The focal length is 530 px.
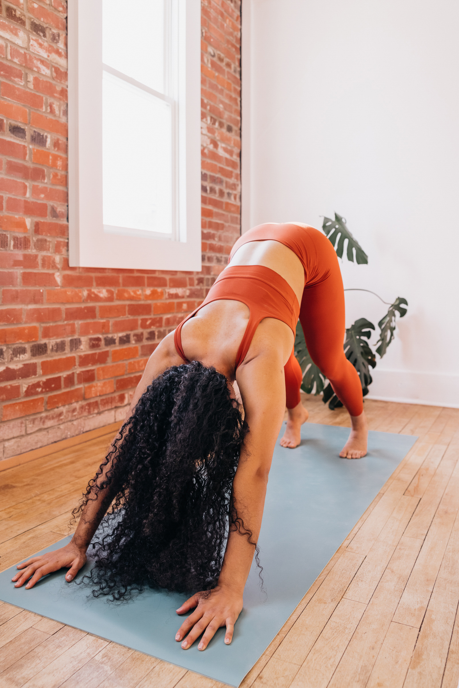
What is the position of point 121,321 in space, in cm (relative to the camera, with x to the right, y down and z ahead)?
(-64, -13, 313)

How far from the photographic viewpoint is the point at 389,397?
400 cm

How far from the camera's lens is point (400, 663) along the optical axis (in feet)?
3.76

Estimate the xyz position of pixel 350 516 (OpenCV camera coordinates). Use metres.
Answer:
(0.43, 0.62, 1.91)

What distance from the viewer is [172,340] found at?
59.7 inches

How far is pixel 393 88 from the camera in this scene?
3.88m

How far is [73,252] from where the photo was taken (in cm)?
272

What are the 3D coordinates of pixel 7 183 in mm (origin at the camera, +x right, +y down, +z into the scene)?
(-989, -716, 2355)

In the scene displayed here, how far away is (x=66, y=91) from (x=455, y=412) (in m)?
3.09

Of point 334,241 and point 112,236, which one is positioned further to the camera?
point 334,241

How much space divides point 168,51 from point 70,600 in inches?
139

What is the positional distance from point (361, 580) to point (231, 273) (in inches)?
38.5

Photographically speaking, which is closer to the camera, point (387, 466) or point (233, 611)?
point (233, 611)

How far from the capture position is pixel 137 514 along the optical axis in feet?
4.60

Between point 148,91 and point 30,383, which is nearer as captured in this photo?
point 30,383

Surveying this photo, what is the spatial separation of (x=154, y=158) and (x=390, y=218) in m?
1.77

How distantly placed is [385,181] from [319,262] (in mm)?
2331

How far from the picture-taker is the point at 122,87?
3250mm

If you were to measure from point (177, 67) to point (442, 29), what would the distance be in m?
1.87

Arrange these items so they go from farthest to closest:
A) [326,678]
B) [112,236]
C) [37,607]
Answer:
[112,236]
[37,607]
[326,678]

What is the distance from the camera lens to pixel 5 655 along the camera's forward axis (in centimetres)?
117

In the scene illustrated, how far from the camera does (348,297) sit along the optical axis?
4.12 m

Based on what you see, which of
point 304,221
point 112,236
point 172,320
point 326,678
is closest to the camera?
point 326,678
